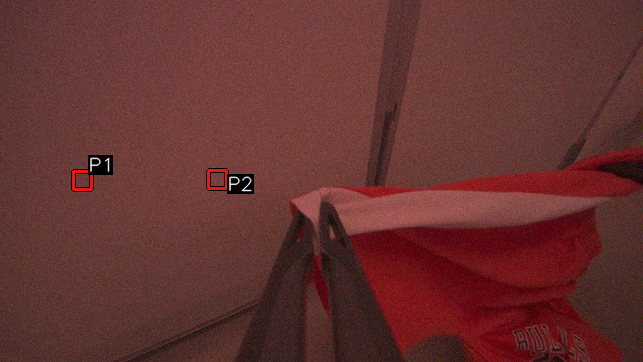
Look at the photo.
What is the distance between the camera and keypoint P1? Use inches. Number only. 11.5
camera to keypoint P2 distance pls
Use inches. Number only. 15.0
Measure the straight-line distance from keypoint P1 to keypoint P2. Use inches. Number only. 6.3
